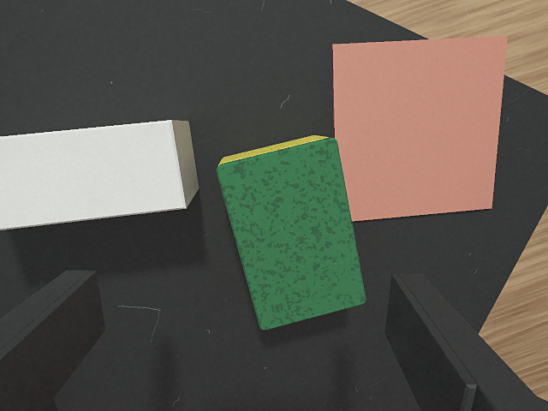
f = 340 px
Prompt: Can you tell how far the sponge at (293, 229) is from the camera? (in inches) Format: JSON
Response: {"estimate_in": 6.3}

Prompt: Could you figure out which of the tile at (418, 124) and the block at (96, 173) is farther away? Format: JSON
Response: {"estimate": "tile"}

Prompt: From where this photo was taken, how far away is pixel (315, 359)? (in inches) Format: JSON
Response: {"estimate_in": 8.8}

Prompt: What's the distance from my viewpoint to pixel (535, 170)? (in inches) Format: JSON
Response: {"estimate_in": 8.2}

Prompt: Measure the block at (96, 173) to the sponge at (293, 229), straight line. (in inches) Format: JSON
Response: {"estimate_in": 3.4}

Prompt: In this photo, does pixel (289, 114) lie less than 3 inches from the point the shot was taken from? Format: JSON
Response: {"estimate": false}

